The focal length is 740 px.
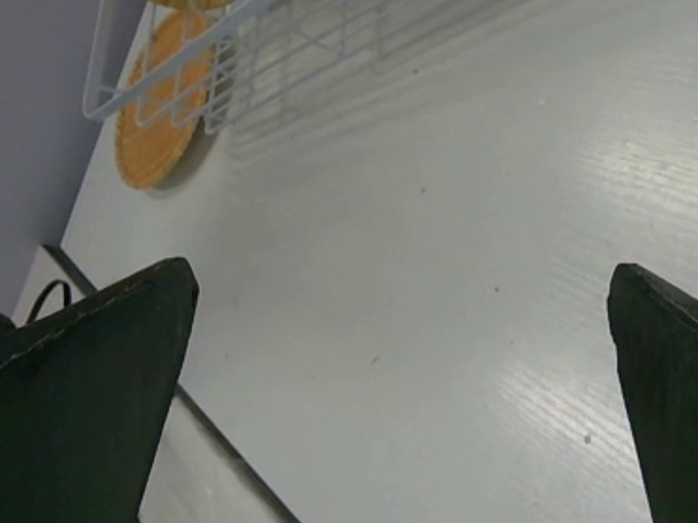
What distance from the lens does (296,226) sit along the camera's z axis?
520 mm

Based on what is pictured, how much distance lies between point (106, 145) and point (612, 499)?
685 mm

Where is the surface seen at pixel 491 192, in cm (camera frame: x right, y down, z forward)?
(7.6, -3.7, 38.6)

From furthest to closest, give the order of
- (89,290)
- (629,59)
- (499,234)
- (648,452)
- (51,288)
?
(51,288), (89,290), (499,234), (629,59), (648,452)

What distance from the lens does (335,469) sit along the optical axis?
44.5 cm

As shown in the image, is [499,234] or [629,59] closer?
[629,59]

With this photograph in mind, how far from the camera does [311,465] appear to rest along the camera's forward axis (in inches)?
18.22

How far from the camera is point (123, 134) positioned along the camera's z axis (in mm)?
756

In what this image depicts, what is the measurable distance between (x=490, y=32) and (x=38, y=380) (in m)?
0.361

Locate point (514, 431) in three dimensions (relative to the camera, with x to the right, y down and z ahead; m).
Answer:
(0.078, 0.080, 0.350)

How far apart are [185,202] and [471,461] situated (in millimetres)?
382

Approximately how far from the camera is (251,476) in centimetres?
50.9

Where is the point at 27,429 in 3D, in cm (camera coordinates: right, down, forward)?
(-3.8, 2.0, 9.5)

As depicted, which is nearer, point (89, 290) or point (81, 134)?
point (89, 290)

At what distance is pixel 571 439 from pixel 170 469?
1.162 ft

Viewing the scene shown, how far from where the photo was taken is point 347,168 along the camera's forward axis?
48.8 cm

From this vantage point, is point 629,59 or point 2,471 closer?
point 2,471

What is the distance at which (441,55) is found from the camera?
435 millimetres

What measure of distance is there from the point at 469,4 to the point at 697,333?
0.365 meters

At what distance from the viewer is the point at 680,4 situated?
0.316 m

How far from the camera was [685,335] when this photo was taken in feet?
0.328

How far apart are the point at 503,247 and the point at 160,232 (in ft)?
1.303

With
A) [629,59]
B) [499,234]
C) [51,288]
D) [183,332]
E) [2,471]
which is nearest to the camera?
[2,471]
